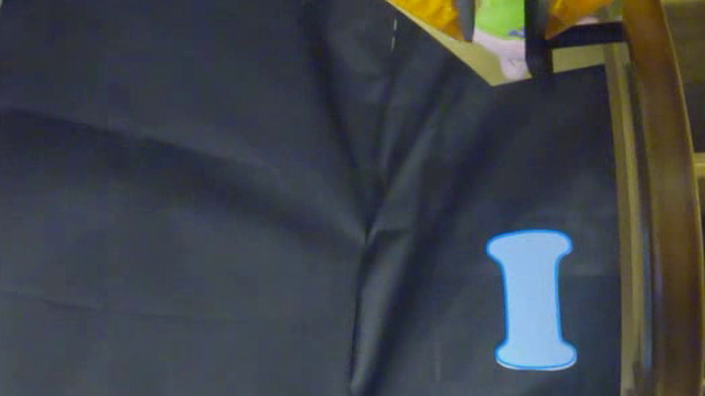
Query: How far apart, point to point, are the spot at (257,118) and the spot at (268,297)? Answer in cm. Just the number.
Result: 41.7
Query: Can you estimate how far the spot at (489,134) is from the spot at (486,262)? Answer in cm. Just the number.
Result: 32.7
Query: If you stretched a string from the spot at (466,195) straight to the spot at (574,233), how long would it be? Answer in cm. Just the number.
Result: 26.3
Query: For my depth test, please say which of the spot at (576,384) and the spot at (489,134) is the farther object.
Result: spot at (489,134)
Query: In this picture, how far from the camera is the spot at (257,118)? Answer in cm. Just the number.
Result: 89.6
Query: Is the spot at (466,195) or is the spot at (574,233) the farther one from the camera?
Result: spot at (466,195)
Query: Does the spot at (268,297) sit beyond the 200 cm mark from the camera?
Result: No.
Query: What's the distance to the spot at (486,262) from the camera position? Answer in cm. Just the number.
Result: 82.2
